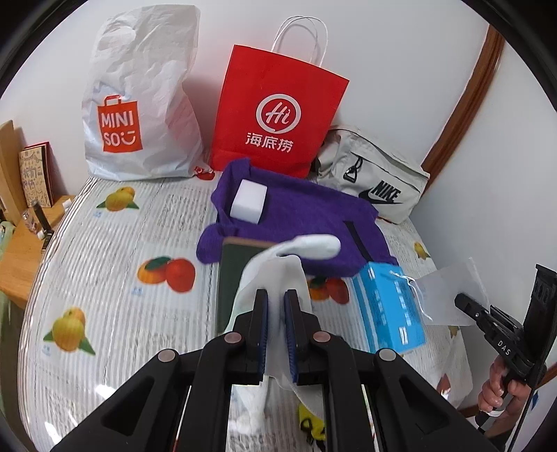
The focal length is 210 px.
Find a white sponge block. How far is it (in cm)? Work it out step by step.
Pixel: (249, 203)
Opposite edges: (234, 197), (263, 206)
Span in pixels = √((263 - 234)² + (206 - 197)²) = 30 px
True span ≈ 5.1 cm
Depth = focal length · true span / span in pixels = 210 · 5.1 / 30 = 35.7 cm
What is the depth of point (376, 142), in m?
0.422
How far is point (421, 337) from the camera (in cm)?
25.4
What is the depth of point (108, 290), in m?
0.214
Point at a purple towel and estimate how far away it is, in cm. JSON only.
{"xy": [299, 209], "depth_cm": 43.3}
